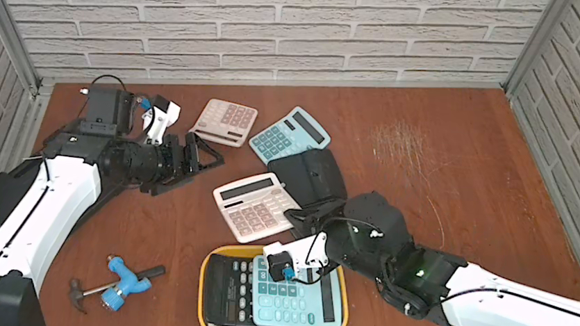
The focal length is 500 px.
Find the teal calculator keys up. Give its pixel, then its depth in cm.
(297, 132), 110.4 cm
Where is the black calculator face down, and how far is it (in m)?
(317, 176), 1.014 m
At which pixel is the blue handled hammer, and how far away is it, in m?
(114, 296), 0.862 m
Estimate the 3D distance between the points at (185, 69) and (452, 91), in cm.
65.5
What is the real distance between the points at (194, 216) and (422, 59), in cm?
66.9
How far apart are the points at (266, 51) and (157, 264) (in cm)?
55.3
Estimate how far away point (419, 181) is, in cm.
106.0
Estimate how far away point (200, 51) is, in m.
1.197
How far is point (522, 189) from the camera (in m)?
1.047
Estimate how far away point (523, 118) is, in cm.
124.5
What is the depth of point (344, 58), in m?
1.216
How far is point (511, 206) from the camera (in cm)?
102.9
